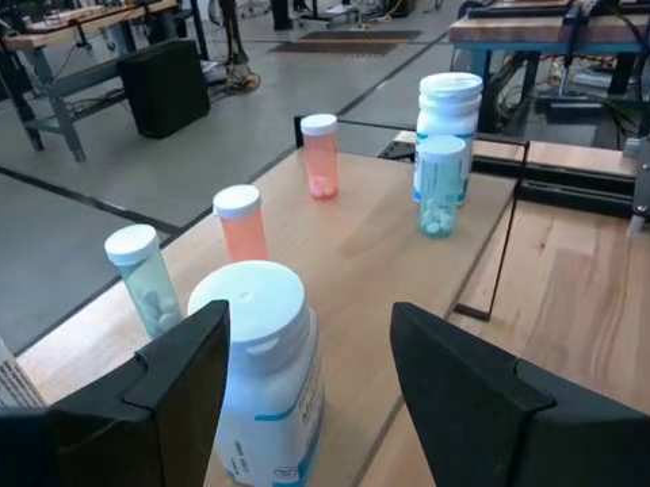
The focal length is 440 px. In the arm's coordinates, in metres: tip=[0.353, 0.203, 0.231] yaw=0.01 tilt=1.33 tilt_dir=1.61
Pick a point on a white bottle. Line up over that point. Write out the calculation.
White bottle: pixel (268, 432)
Spot straight below the gripper: below the picture
Gap right in the picture ≈ -0.022 m
Gap up in the picture ≈ 0.005 m
Picture right, in the arm's axes = (cos(yaw), sin(yaw)) = (cos(0.01), sin(0.01)) = (1.000, 0.010)
Picture up, in the arm's axes = (-sin(yaw), cos(yaw)) = (-0.010, 1.000)
Move = gap right × picture right + gap up × picture up = -0.022 × (1.000, 0.010) + 0.005 × (-0.010, 1.000) = (-0.022, 0.005) m
New position = tip + move = (0.353, 0.203) + (-0.022, 0.005) = (0.331, 0.208) m
Distance to move = √((-0.022)² + 0.005²) = 0.023 m
Lined up already (within 0.02 m)? 0.023 ≥ 0.02, so no
